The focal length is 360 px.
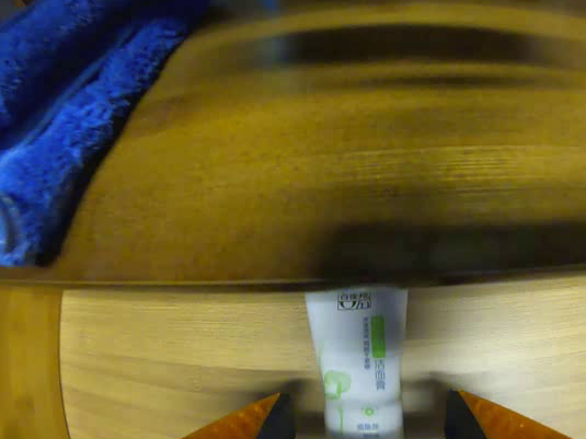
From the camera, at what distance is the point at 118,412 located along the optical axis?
0.601 ft

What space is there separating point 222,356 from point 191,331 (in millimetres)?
25

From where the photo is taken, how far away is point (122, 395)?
18.6 cm

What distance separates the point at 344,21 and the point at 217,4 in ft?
0.282

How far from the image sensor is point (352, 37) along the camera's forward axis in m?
0.112

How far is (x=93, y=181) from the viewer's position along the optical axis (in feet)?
0.362

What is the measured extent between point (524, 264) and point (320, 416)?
13.6 centimetres

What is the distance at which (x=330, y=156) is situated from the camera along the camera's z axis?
0.292 feet

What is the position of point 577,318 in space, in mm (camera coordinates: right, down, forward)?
(139, 54, 130)

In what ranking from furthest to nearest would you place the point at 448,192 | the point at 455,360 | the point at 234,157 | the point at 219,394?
the point at 219,394 > the point at 455,360 > the point at 234,157 > the point at 448,192

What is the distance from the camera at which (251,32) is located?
130 mm

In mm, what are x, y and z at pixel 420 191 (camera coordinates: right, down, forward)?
(29, -8, 78)

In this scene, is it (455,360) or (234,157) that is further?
(455,360)

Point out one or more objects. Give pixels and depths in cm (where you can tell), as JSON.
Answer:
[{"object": "folded blue towel", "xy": [31, 112]}, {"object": "countertop", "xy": [425, 145], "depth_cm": 8.4}]

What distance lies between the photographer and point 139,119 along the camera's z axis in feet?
0.389

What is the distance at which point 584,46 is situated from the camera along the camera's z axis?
8.7 cm

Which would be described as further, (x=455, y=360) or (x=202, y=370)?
(x=202, y=370)

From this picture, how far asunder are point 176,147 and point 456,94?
0.084 metres
